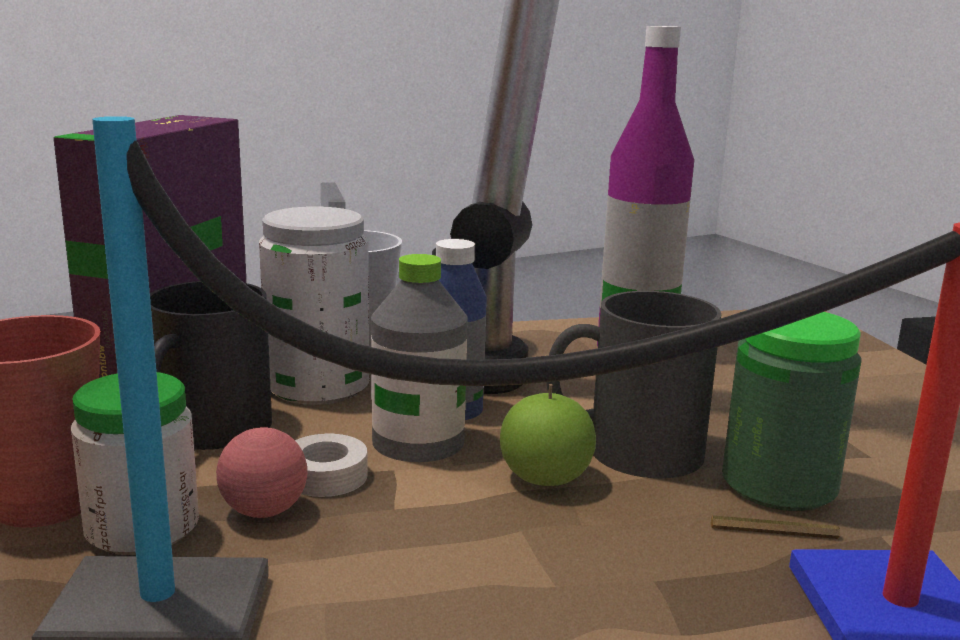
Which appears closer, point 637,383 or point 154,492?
point 154,492

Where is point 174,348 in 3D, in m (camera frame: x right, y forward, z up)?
(-0.216, 0.670, -0.020)

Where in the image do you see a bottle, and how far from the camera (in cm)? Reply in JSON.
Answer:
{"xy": [650, 182], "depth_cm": 83.9}

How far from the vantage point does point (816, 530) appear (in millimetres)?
600

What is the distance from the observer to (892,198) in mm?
3784

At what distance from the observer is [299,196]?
3.552 metres

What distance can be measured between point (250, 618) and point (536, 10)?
1.555 ft

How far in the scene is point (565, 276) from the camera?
386.6cm

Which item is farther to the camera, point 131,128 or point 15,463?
point 15,463

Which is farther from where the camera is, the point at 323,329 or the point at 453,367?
the point at 323,329

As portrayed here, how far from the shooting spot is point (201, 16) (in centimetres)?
319.3

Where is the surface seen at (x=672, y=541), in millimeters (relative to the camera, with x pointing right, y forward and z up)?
(121, 593, -139)

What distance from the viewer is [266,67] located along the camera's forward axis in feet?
10.994

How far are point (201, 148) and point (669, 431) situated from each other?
0.444 meters

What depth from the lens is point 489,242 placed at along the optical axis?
30.15 inches

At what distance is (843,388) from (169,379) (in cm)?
42.2

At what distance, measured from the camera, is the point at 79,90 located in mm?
3074

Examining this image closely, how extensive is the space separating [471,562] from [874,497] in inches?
11.54
